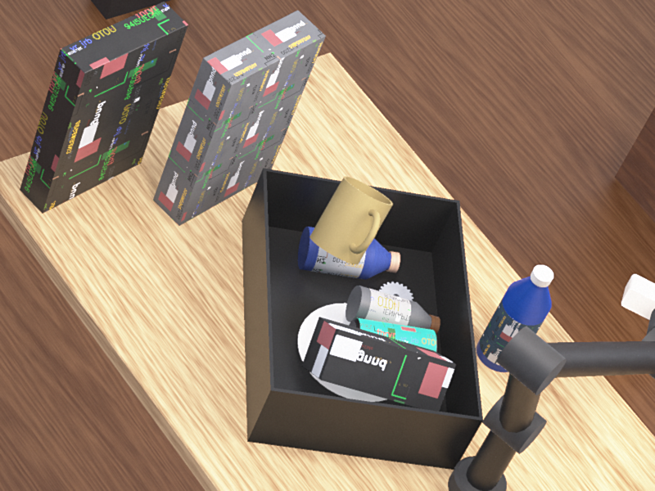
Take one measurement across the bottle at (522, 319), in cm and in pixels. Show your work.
True span ≈ 6.5 cm
Edges: (498, 306), (538, 329)
Apparent span = √((538 - 498)² + (329 - 306)²) = 46 px
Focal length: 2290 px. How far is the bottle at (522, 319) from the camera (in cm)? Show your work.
Depth = focal length × true span / apparent span = 2290 × 6.5 / 46 = 323.6 cm
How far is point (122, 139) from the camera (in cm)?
330.2
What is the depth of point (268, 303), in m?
3.141
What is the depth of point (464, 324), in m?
3.246
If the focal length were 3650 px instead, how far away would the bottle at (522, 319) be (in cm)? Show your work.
Depth = focal length × true span / apparent span = 3650 × 6.5 / 46 = 515.8 cm
